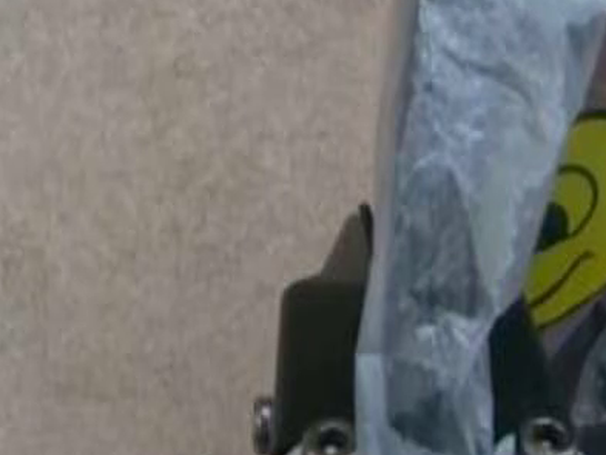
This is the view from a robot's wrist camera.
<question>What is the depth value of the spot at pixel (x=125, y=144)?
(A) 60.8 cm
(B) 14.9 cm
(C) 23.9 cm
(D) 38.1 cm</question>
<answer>D</answer>
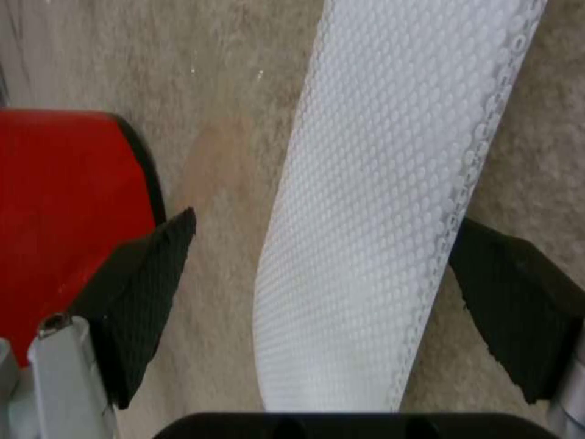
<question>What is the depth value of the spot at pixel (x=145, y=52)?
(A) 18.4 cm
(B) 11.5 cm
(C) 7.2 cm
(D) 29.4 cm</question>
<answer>D</answer>
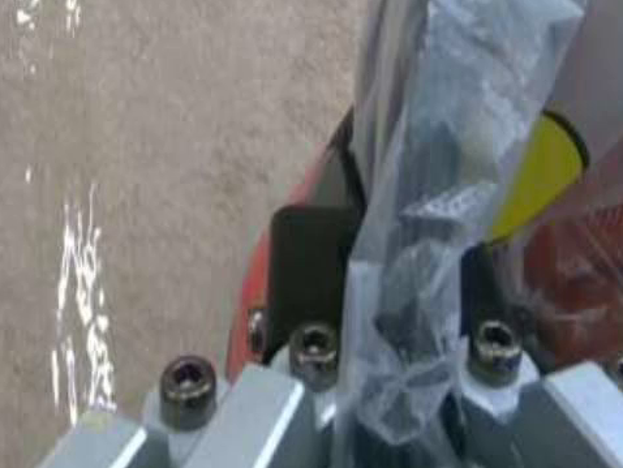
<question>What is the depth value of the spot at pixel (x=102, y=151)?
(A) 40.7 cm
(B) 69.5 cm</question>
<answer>A</answer>
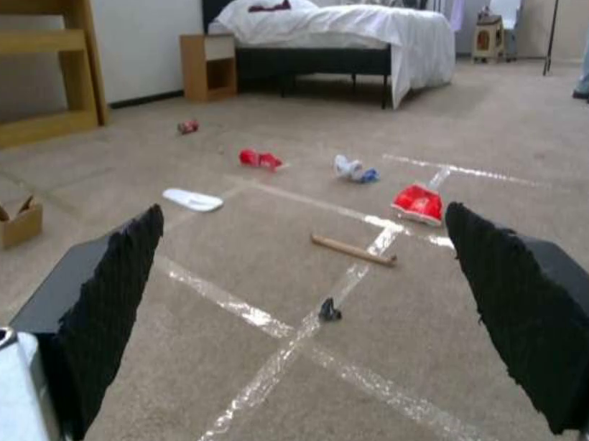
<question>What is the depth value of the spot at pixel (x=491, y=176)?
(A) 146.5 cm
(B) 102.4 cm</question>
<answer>A</answer>
